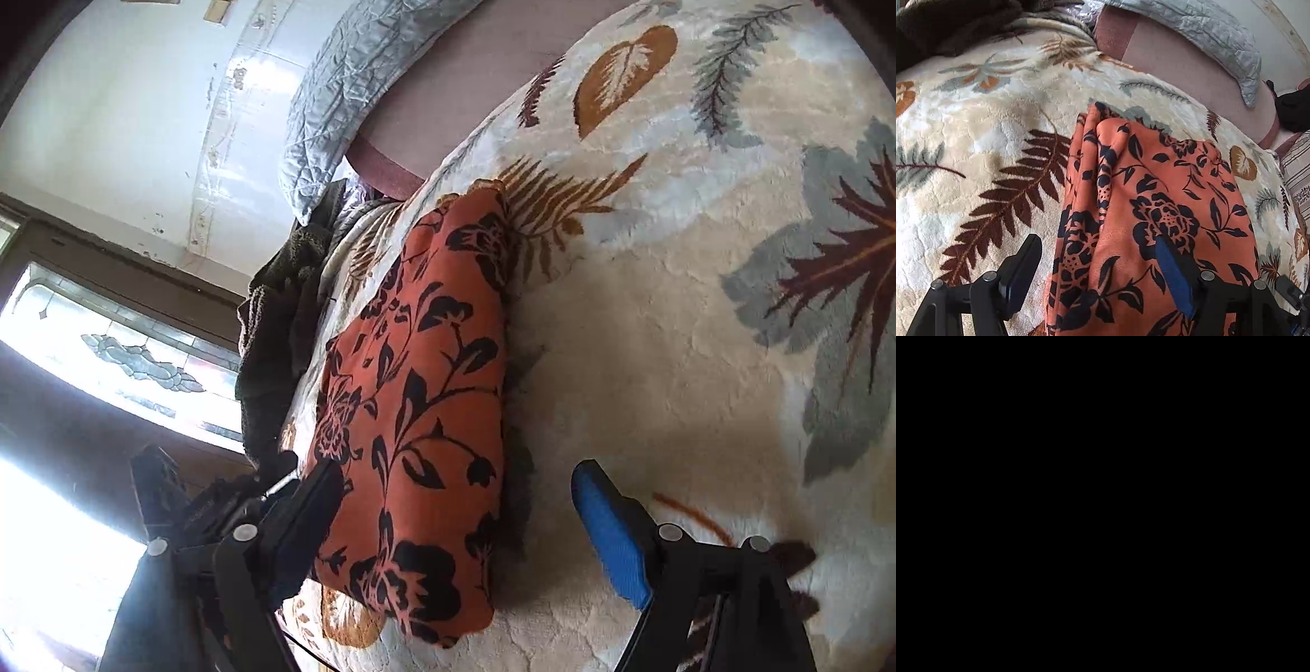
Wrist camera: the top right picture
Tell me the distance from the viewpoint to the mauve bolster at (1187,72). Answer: The mauve bolster at (1187,72) sits about 0.493 m away.
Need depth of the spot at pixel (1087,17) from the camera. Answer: I'd estimate 0.460 m.
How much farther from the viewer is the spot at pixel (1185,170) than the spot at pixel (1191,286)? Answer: The spot at pixel (1185,170) is 0.152 m farther back.
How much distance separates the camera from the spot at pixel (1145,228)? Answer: Looks like 0.141 m.
